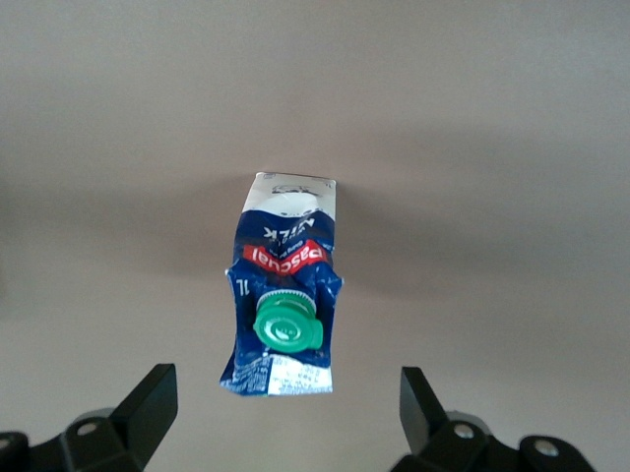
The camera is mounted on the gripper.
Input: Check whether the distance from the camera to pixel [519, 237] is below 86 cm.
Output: Yes.
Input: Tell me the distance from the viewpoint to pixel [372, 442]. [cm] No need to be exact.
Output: ~51 cm.
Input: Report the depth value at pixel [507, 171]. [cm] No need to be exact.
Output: ~35 cm.
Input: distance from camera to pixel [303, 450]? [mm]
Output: ~520 mm.
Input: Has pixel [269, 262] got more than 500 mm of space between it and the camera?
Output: No.
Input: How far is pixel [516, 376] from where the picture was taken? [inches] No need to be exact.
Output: ~18 in.
